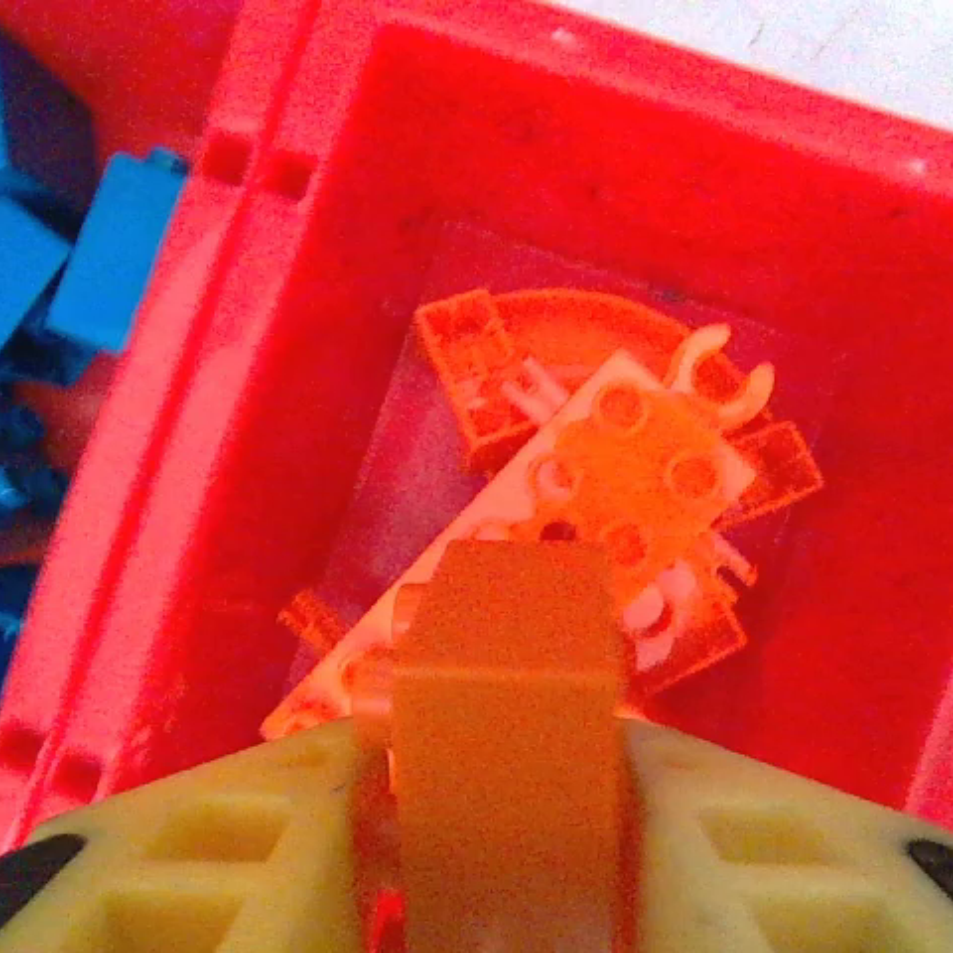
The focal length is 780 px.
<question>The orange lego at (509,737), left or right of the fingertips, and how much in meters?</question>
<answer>right 0.001</answer>
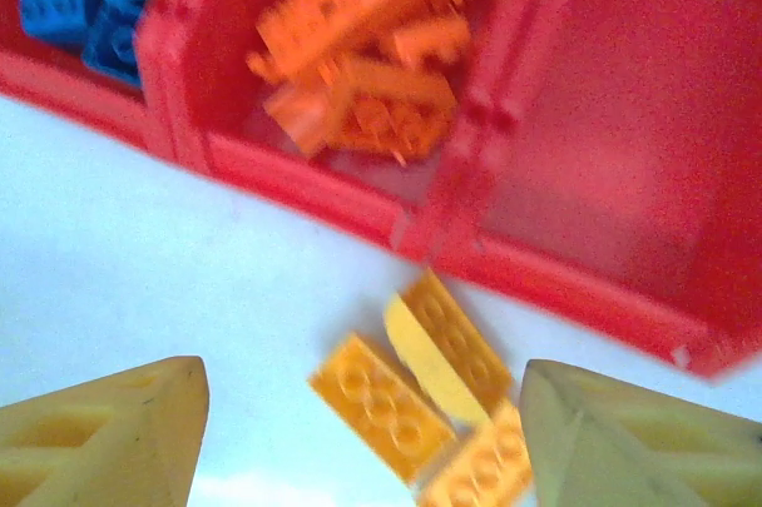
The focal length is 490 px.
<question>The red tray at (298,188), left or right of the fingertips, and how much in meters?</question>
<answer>left 0.028</answer>
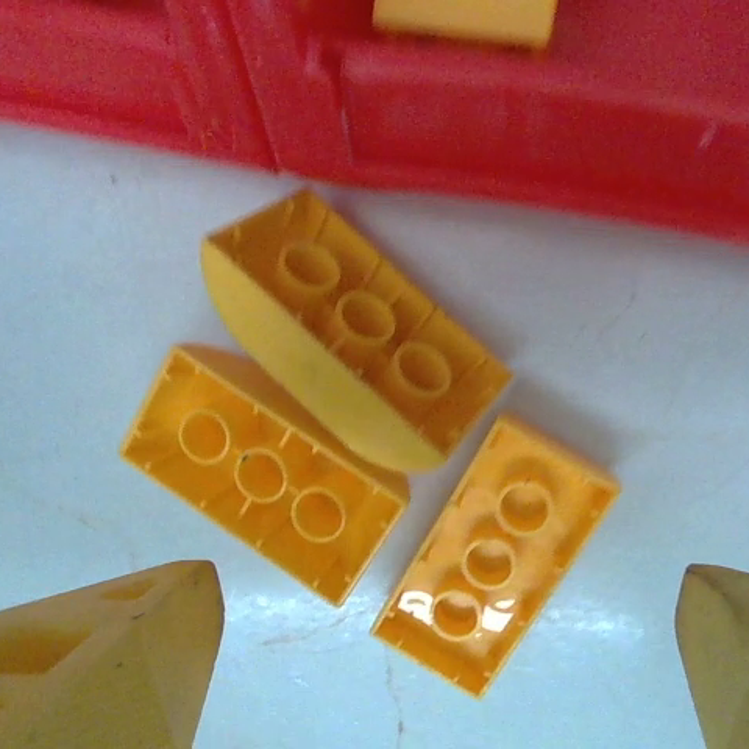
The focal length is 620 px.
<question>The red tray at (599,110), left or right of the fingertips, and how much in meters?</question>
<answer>right 0.023</answer>
